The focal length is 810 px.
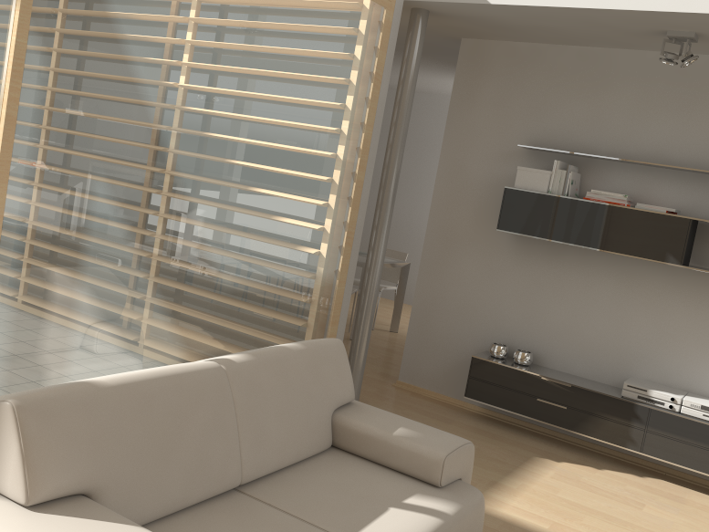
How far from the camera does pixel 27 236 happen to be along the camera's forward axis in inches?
117

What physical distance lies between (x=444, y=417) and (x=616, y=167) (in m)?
2.08

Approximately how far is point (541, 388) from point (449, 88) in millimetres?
4770

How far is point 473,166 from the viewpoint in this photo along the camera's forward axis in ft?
19.8

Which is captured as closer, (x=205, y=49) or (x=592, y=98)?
(x=205, y=49)

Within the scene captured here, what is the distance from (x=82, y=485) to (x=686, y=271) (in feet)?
14.1

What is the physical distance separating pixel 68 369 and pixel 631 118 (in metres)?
4.00

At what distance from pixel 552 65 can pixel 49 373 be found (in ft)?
13.4

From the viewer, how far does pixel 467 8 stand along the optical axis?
5.02m

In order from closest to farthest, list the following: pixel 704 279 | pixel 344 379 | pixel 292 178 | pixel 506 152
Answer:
pixel 344 379 < pixel 292 178 < pixel 704 279 < pixel 506 152

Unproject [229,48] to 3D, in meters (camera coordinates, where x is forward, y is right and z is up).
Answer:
(3.74, -0.59, 1.02)

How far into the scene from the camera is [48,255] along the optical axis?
309 cm

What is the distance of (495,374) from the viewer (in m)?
5.67

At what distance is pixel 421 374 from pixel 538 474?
4.94ft

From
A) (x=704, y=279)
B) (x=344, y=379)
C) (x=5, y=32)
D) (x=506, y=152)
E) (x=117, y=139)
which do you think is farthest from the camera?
(x=506, y=152)

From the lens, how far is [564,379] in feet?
18.1

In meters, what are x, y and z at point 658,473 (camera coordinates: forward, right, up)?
(5.42, 1.96, -1.34)

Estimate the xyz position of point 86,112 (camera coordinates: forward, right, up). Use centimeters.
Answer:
(309, -105, 60)

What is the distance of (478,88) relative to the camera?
600 centimetres

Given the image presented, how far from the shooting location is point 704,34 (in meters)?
4.71

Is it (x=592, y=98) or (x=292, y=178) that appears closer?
(x=292, y=178)

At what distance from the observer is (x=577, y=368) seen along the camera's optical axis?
570cm
